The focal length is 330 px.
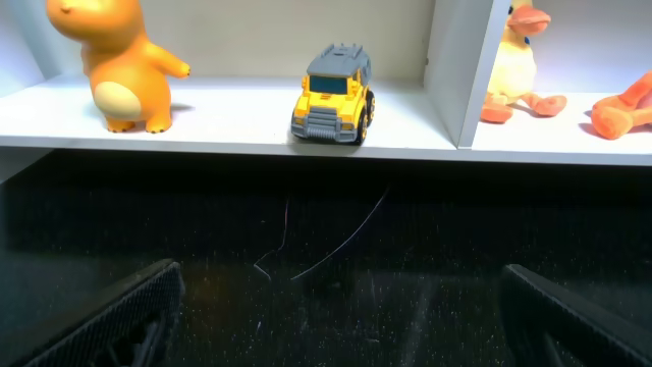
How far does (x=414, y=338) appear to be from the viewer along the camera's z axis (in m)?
0.246

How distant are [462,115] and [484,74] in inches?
1.52

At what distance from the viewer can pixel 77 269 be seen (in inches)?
12.05

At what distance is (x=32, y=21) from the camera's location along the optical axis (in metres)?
0.437

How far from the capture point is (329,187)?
41.6 cm

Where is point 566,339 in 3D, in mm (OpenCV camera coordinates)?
(52, 33, 69)

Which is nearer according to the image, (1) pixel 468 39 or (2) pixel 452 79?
(1) pixel 468 39

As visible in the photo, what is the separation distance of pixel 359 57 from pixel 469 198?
0.223m

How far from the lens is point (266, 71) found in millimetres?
458

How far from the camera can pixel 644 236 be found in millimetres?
339

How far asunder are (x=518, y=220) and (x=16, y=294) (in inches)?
19.28

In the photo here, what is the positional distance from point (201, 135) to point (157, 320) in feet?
0.820

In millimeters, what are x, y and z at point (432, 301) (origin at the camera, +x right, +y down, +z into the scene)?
(95, 97, 275)

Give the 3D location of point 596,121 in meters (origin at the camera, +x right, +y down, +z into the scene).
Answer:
(0.260, -0.059, 0.306)

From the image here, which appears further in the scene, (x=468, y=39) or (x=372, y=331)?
(x=468, y=39)

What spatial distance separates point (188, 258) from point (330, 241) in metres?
0.139

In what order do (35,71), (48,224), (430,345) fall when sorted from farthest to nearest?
(35,71), (48,224), (430,345)

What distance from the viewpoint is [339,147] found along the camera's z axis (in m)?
0.294

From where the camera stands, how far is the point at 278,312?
0.266 metres

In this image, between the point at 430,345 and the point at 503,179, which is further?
the point at 503,179

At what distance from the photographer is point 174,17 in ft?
1.402

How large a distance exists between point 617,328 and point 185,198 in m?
0.400

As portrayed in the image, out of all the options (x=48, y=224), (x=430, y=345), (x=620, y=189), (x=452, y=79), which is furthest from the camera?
(x=620, y=189)
